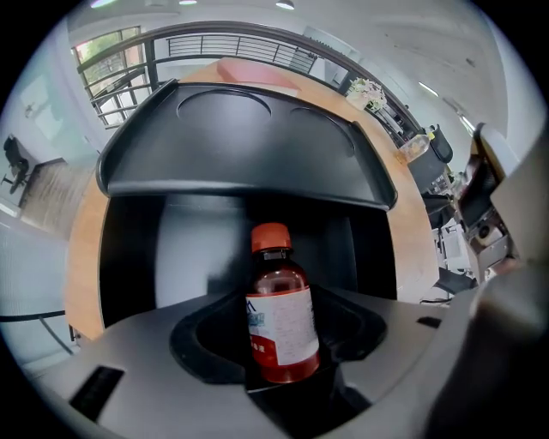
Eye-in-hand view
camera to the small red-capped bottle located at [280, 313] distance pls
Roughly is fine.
That's 6 centimeters.
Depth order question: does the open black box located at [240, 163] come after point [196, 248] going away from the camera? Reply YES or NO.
NO
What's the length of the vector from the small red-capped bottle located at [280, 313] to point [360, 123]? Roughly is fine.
67 centimeters
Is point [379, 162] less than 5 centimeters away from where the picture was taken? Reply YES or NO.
NO
